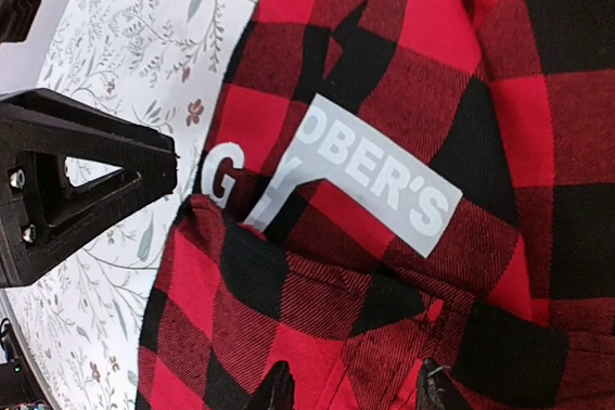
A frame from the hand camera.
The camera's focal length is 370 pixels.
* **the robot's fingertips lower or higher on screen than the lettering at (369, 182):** lower
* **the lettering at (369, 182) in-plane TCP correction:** right by 6 mm; up by 31 mm
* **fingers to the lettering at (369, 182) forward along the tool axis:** 60 mm
